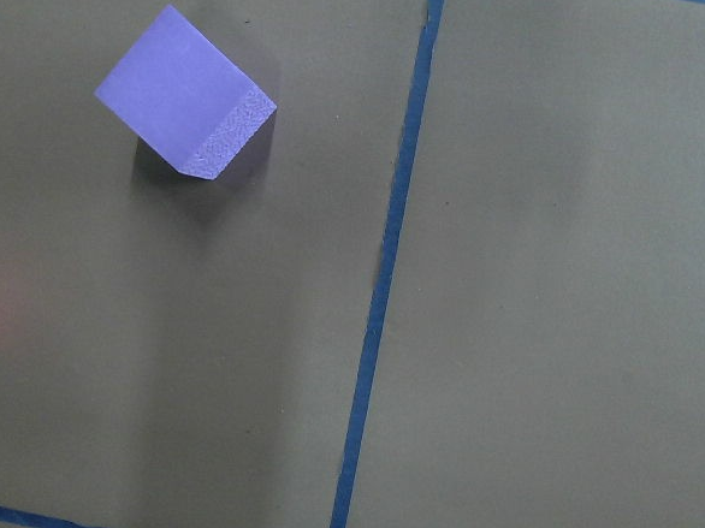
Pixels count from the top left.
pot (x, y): not found
depth reading for the point at column 363, row 484 (mm): 352
estimated depth of the point at column 694, row 270 (mm): 332
